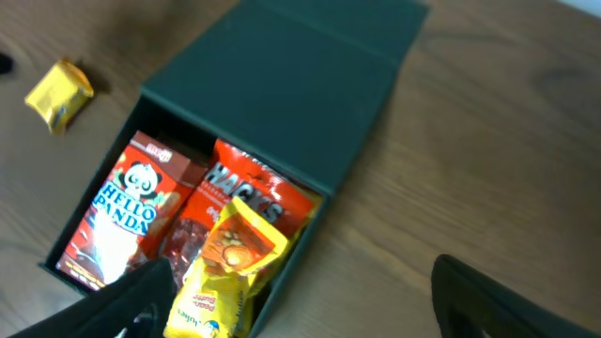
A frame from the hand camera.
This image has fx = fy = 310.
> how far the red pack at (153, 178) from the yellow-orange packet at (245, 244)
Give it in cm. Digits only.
10.2
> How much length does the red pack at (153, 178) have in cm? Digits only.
13.7
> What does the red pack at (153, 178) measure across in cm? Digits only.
6.9
